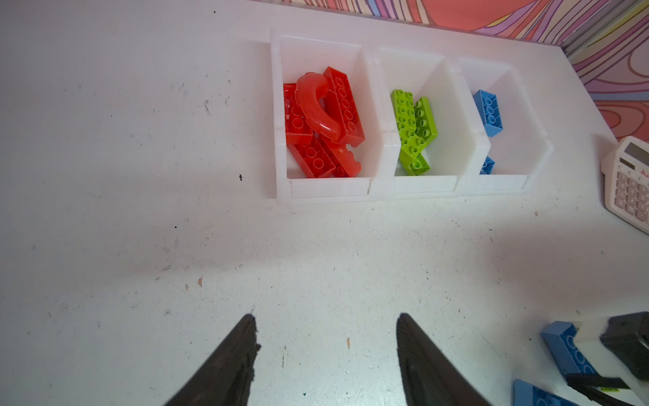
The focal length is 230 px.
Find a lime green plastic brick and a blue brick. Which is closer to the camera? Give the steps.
Lime green plastic brick: pixel (417, 166), depth ≈ 32.2 cm
Blue brick: pixel (485, 99), depth ≈ 35.8 cm
Compare the depths: 32.2 < 35.8
Answer: lime green plastic brick
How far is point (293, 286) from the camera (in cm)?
24.9
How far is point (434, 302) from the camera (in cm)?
27.8
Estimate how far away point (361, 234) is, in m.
0.286
